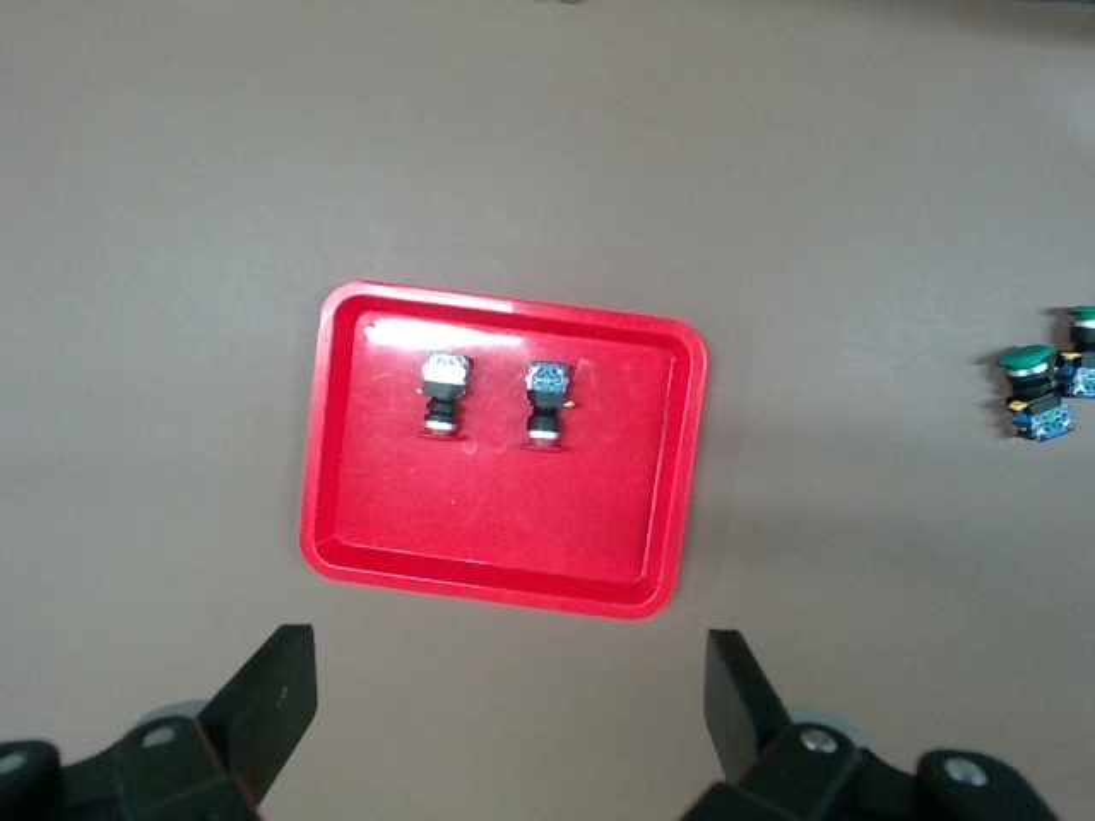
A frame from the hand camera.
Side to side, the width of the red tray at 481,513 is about 335 millimetres.
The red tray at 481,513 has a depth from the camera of 608 millimetres.
